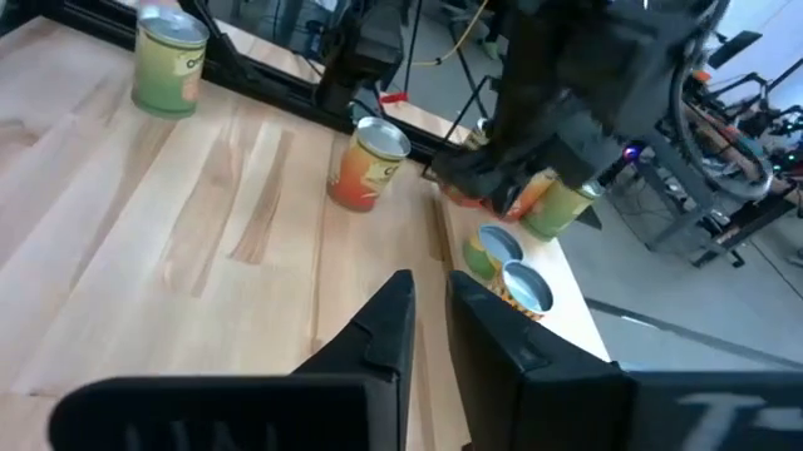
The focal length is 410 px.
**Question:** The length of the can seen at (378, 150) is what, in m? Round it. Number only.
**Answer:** 0.11

